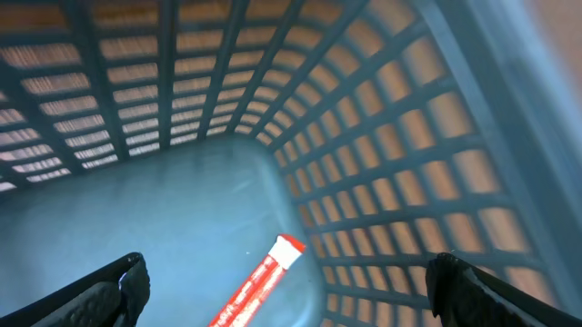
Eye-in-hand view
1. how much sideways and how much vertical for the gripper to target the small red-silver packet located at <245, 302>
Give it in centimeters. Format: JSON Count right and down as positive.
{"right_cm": -4.5, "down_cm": 17.9}
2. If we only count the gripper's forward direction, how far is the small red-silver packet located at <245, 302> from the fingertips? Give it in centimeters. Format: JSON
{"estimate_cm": 13.0}
